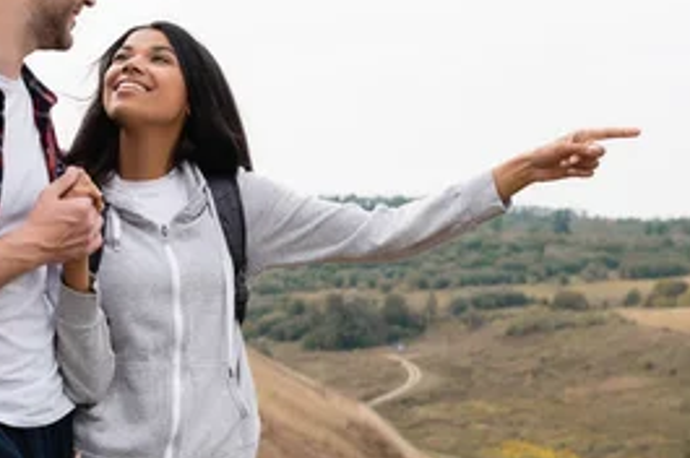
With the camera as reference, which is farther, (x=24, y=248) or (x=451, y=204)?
(x=451, y=204)

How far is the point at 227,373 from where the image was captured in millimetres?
2753

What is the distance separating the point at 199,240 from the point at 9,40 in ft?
2.16

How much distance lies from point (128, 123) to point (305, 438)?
23472mm

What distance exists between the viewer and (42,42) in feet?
8.07

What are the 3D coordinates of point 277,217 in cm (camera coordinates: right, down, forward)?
(-17, -3, 300)

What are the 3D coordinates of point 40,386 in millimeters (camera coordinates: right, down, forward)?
(-567, 293, 2282)

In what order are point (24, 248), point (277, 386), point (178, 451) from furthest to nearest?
1. point (277, 386)
2. point (178, 451)
3. point (24, 248)

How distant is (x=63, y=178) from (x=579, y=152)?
1313 mm

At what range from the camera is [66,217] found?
7.16ft

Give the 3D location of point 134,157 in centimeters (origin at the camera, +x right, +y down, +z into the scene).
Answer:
(-49, -17, 286)

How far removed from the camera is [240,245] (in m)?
2.91

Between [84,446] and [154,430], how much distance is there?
0.15 metres

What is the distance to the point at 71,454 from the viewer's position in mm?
2498

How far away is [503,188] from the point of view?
3.04 meters

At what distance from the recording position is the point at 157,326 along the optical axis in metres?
2.65

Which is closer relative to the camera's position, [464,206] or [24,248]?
[24,248]

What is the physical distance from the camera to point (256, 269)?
119 inches

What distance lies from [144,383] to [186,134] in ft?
2.11

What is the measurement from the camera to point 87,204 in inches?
86.8

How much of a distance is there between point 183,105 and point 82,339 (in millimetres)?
710

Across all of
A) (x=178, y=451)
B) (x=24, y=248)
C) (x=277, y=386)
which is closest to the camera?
(x=24, y=248)
